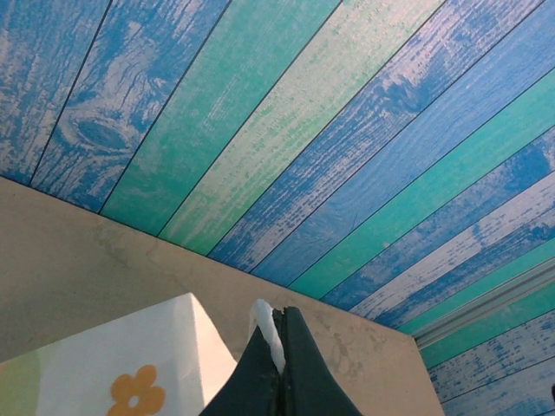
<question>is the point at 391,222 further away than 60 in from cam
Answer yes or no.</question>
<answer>No.</answer>
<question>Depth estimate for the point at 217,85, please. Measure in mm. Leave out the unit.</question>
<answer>411</answer>
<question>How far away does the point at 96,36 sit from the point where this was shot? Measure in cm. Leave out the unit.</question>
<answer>36</answer>
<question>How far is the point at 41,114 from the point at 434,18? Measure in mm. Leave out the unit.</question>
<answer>480</answer>
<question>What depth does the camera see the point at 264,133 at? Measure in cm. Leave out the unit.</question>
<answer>46</answer>
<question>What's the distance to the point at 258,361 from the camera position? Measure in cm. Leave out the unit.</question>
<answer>6</answer>
